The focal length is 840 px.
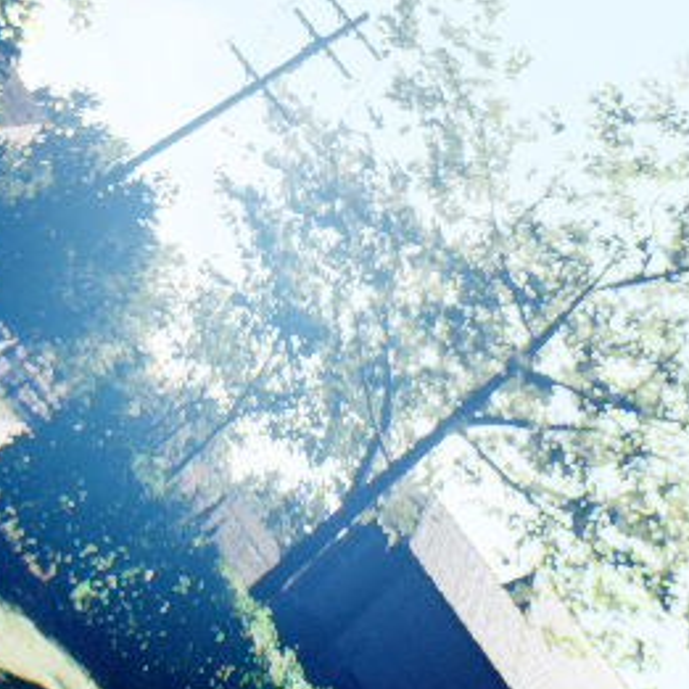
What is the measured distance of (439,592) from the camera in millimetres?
28357

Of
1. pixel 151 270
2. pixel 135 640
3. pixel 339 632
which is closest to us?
pixel 135 640

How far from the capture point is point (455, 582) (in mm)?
29531

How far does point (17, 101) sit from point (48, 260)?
202 ft

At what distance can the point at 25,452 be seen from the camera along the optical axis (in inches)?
734

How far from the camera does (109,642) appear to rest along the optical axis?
17.1m

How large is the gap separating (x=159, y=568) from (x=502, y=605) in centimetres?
1662

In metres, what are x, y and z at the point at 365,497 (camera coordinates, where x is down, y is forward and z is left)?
(3.06, 19.76, -0.38)

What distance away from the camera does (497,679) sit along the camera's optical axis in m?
28.6

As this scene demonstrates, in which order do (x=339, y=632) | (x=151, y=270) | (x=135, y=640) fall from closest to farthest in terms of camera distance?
(x=135, y=640) < (x=151, y=270) < (x=339, y=632)

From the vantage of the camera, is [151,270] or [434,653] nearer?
[151,270]

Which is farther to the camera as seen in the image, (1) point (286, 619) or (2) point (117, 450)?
(1) point (286, 619)

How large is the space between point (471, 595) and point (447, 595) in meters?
1.52

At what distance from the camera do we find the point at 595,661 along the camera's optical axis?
113 feet

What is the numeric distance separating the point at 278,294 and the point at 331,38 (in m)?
39.8

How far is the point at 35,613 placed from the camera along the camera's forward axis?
15300mm

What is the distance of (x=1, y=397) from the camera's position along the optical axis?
104ft

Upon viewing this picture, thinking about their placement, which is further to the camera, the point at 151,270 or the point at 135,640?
the point at 151,270

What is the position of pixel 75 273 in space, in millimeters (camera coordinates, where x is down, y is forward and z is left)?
(-1614, 17851, 5779)

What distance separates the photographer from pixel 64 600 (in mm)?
17812

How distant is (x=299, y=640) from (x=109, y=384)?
44.2 ft

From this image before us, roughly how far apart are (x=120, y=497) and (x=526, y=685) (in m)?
17.1

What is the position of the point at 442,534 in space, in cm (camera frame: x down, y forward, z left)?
(584, 3058, -311)
